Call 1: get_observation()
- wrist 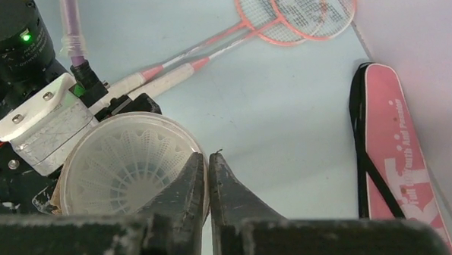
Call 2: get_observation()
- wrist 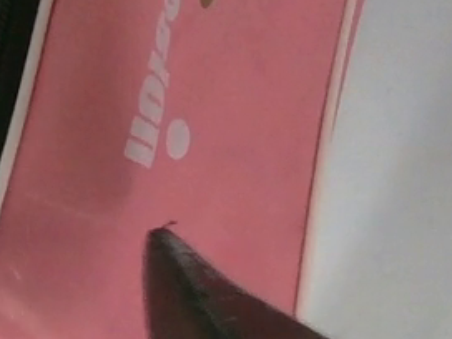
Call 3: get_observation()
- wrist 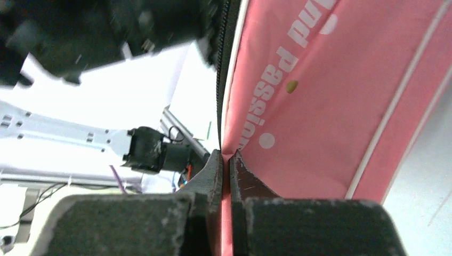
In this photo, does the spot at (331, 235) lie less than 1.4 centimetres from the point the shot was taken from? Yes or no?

No

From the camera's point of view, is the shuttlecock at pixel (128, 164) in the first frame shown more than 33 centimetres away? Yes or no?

No

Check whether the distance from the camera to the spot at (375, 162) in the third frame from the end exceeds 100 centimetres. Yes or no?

No

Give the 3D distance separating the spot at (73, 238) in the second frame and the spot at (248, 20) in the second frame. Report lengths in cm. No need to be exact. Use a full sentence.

distance from the spot at (73, 238) in the second frame to the spot at (248, 20) in the second frame is roughly 8 centimetres

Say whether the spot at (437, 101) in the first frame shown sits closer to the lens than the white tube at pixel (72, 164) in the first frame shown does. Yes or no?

No

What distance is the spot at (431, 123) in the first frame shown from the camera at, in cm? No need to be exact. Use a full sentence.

Relative to the camera, the spot at (431, 123) in the first frame shown sits at a depth of 72 centimetres.

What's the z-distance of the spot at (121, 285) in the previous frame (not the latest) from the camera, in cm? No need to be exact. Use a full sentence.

Relative to the camera, the spot at (121, 285) in the previous frame (not the latest) sits at a depth of 18 centimetres.

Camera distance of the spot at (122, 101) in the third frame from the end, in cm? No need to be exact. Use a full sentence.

Judging by eye, the spot at (122, 101) in the third frame from the end is 25 centimetres from the camera.

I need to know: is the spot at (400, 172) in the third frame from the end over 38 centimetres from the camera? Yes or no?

Yes

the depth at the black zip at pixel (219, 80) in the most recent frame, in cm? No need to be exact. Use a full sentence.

The distance between the lens and the black zip at pixel (219, 80) in the most recent frame is 12 centimetres.

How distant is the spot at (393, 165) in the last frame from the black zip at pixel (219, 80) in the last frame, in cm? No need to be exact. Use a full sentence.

The straight-line distance between the black zip at pixel (219, 80) in the last frame and the spot at (393, 165) in the last frame is 15 centimetres.

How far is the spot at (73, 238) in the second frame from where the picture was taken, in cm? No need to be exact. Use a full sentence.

From the lens, the spot at (73, 238) in the second frame is about 17 centimetres away.

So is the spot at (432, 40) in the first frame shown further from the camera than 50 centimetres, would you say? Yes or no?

Yes

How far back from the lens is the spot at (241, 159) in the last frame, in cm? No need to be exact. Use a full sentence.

From the lens, the spot at (241, 159) in the last frame is about 12 centimetres away.

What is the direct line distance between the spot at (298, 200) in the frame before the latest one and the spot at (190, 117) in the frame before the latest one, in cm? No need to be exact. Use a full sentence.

In the real scene, the spot at (298, 200) in the frame before the latest one and the spot at (190, 117) in the frame before the latest one are separated by 5 centimetres, point to point.

